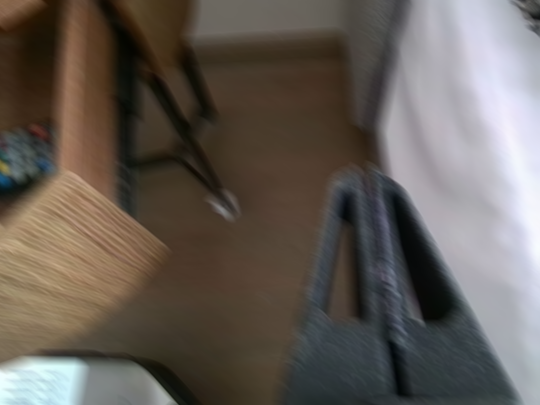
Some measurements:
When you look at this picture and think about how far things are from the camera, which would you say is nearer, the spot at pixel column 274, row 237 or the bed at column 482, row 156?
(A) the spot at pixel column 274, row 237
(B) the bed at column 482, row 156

(B)

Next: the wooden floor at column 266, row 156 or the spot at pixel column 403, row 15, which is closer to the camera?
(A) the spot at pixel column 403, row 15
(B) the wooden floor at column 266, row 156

(A)

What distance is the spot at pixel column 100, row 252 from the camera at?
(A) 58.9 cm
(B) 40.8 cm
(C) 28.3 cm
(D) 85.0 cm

(C)

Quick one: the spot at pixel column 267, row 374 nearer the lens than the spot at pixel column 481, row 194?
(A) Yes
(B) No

(B)

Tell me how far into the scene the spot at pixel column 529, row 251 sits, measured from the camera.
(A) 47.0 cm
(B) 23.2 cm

(B)

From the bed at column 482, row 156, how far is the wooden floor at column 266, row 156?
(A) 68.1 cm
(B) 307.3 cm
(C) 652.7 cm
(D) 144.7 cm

(A)

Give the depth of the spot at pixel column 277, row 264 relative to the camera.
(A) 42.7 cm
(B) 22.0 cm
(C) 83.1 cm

(C)

